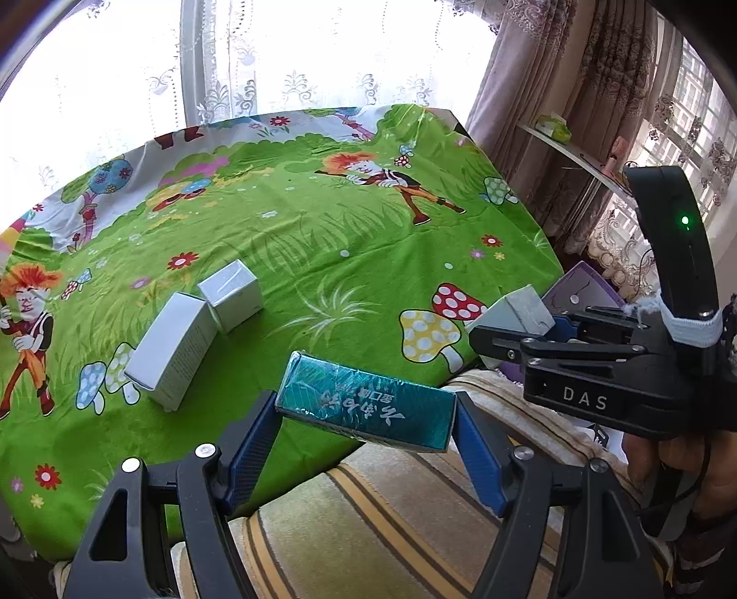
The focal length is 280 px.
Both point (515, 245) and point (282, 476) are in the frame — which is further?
point (515, 245)

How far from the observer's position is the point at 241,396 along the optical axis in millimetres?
201

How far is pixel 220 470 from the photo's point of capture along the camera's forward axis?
6.5 centimetres

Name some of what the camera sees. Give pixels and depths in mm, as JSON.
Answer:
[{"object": "squarer white box", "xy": [233, 295], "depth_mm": 208}, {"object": "long white cardboard box", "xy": [173, 341], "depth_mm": 173}]

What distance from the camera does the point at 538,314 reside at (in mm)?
156

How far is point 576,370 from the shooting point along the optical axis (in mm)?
92

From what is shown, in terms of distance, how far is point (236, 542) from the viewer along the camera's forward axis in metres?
0.114

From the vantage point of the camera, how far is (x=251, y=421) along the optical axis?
0.088m

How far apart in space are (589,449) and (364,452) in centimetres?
15.5

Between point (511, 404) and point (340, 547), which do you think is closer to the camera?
point (340, 547)

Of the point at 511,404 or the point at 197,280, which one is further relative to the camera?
the point at 197,280

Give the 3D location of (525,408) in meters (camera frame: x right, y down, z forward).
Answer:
(0.113, 0.063, 0.168)

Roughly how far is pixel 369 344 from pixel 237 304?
0.380 feet

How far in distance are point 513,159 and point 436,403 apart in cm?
128.4

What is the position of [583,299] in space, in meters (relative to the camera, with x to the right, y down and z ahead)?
(0.399, -0.036, 0.401)

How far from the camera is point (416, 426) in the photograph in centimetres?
10.0

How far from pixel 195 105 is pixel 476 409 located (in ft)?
2.436

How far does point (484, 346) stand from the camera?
163mm
